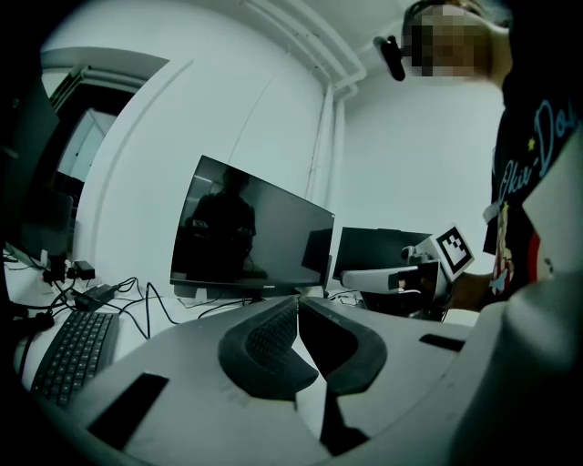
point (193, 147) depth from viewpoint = 45.8cm
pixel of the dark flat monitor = (250, 233)
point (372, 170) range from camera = 105.1cm
